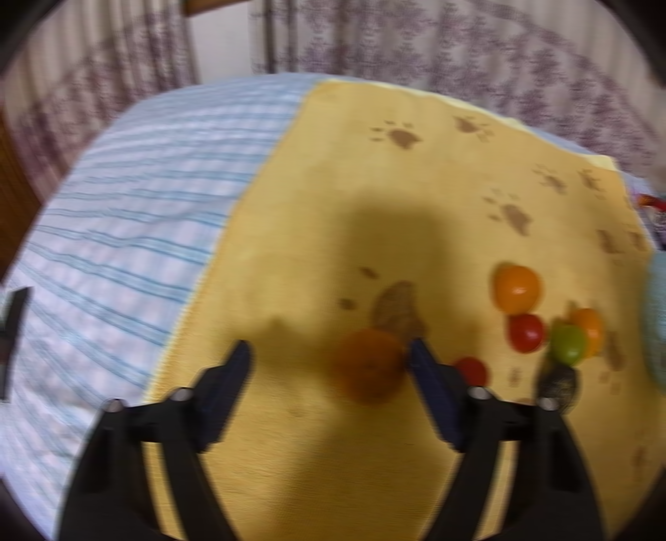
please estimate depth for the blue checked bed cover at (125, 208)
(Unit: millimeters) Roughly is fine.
approximately 206 millimeters

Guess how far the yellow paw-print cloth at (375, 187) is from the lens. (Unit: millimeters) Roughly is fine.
approximately 208 millimeters

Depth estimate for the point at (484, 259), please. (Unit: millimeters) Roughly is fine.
approximately 173 millimeters

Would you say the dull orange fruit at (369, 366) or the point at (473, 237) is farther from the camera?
the point at (473, 237)

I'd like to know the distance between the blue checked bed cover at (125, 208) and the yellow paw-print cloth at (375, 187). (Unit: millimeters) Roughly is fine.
approximately 262 millimeters

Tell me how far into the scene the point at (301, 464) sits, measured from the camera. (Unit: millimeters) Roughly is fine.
approximately 107 millimeters

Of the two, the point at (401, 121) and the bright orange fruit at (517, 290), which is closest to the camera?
the bright orange fruit at (517, 290)

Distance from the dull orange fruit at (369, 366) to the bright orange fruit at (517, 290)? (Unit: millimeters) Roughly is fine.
approximately 114 millimeters

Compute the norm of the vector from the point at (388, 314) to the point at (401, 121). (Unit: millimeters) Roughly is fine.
approximately 262 millimeters

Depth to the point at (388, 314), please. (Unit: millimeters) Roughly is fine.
approximately 150 millimeters

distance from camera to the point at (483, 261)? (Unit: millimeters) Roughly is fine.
approximately 172 millimeters

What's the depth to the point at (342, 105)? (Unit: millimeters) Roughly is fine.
approximately 293 millimeters

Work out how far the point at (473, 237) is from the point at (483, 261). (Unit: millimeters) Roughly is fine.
approximately 24 millimeters

